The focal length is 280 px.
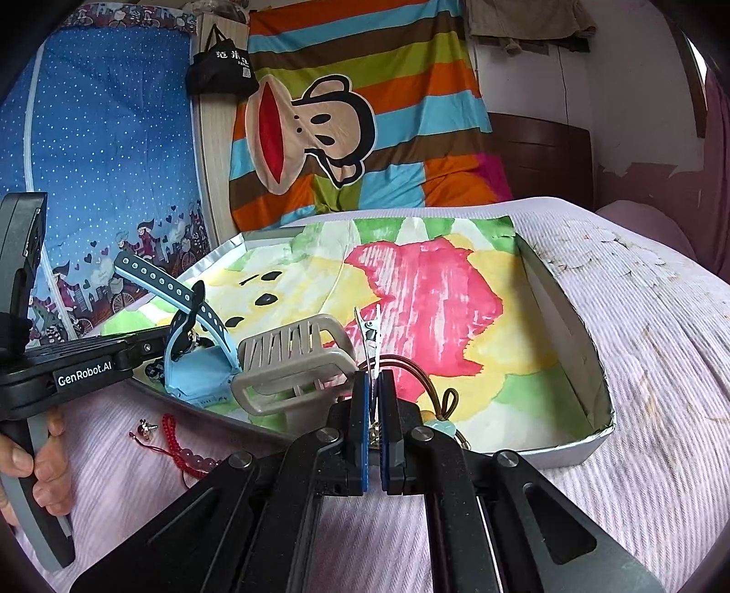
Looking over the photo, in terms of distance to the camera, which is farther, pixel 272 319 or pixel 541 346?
pixel 272 319

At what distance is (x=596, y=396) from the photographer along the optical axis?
0.101 metres

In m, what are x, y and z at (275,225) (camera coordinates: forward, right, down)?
(1.205, -0.419, -0.378)

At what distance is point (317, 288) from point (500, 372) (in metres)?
0.179

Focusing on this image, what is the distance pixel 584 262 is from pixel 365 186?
1.066 meters

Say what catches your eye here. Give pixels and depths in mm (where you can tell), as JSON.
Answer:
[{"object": "pink bedspread", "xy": [639, 365]}, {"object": "thin silver clip", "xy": [372, 329]}, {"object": "small charm", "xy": [144, 429], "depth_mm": 125}]

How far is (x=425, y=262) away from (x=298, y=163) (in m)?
1.114

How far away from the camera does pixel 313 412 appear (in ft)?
0.430

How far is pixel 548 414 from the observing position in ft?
0.402

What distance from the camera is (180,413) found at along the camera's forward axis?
0.470ft

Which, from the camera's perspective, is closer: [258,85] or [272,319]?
[272,319]

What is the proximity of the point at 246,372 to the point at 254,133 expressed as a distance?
56.93 inches

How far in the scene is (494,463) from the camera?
0.064m

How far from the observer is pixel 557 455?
86 mm

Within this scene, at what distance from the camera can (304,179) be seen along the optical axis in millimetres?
1127

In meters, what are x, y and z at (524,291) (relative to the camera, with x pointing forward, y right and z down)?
(0.218, 0.139, -0.014)

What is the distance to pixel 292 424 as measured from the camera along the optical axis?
0.133m

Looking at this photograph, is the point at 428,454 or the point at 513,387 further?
the point at 513,387
